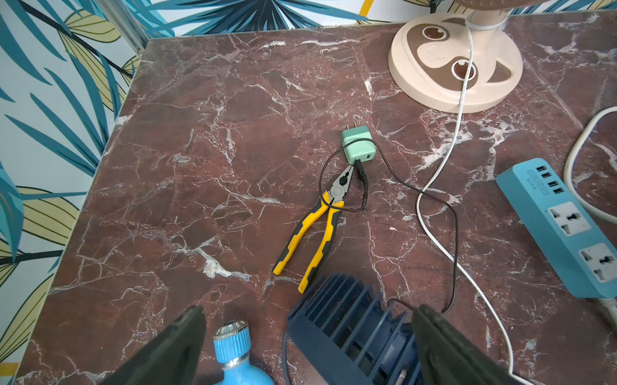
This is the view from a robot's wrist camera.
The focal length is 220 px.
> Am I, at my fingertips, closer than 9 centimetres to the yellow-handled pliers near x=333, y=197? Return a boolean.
False
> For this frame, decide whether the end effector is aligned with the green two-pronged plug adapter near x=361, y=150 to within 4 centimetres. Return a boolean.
False
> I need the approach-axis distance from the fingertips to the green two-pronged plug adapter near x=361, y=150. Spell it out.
Twenty-four centimetres.
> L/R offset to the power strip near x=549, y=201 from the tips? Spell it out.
Thirty centimetres to the right.
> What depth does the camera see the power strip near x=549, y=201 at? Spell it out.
Twenty-seven centimetres.
